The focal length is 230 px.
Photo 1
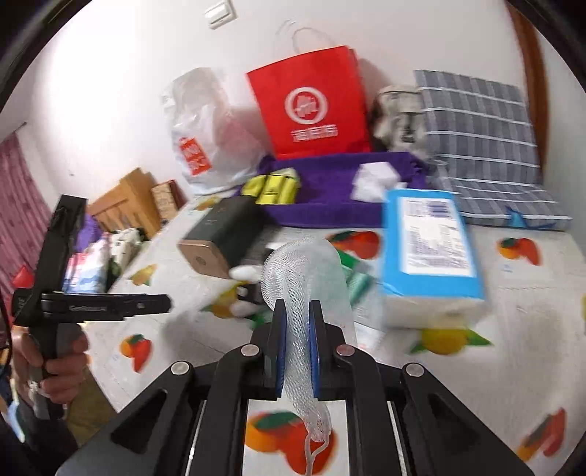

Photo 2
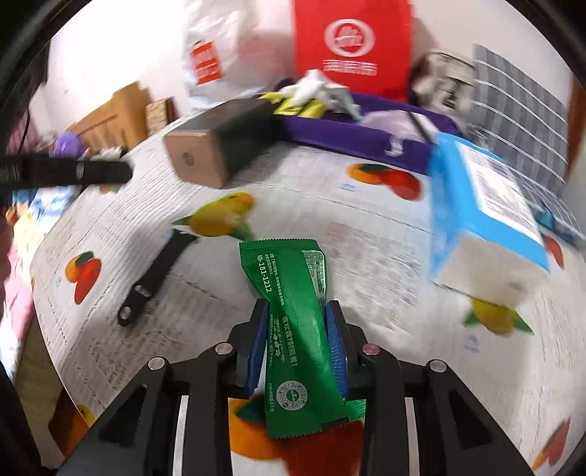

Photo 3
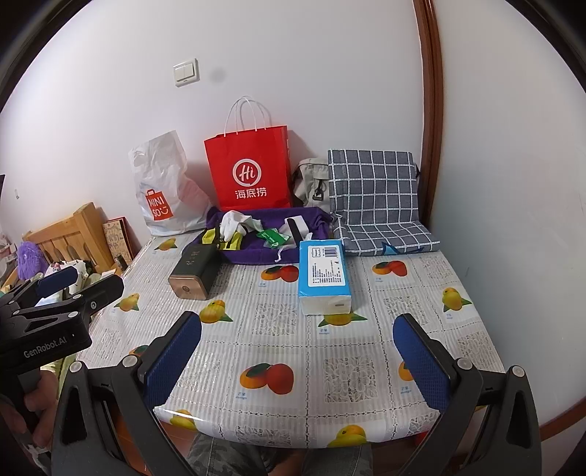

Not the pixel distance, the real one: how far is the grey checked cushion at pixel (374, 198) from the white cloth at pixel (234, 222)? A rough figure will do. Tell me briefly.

They're about 0.38 metres apart.

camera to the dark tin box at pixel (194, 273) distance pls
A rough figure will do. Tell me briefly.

It's roughly 0.42 metres from the lens.

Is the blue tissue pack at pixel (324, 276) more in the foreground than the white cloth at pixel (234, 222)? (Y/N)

Y

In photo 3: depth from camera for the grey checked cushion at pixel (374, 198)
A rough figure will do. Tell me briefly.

It's 0.59 metres away.

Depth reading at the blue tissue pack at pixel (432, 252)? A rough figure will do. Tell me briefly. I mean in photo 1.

The camera is 0.17 metres from the blue tissue pack at pixel (432, 252).

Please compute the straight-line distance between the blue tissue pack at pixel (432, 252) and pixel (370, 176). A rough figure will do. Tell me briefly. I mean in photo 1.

About 0.21 metres apart.

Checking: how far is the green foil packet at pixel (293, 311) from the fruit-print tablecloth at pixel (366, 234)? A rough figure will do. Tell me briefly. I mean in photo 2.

Around 0.09 metres, point to point.

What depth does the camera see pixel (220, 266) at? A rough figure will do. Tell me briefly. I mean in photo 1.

Pixel (220, 266) sits about 0.29 metres away.

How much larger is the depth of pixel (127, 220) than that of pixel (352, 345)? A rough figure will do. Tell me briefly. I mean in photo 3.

About 0.49 metres further away.

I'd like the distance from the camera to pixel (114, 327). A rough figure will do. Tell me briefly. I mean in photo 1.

Roughly 0.28 metres.

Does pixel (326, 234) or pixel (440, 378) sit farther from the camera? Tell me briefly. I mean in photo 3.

The farther one is pixel (326, 234).

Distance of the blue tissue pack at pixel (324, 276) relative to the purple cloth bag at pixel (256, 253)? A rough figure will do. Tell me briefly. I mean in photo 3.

Straight line: 0.19 metres.

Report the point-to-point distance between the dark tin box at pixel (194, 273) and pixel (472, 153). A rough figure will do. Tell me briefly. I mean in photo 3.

It comes to 0.77 metres.

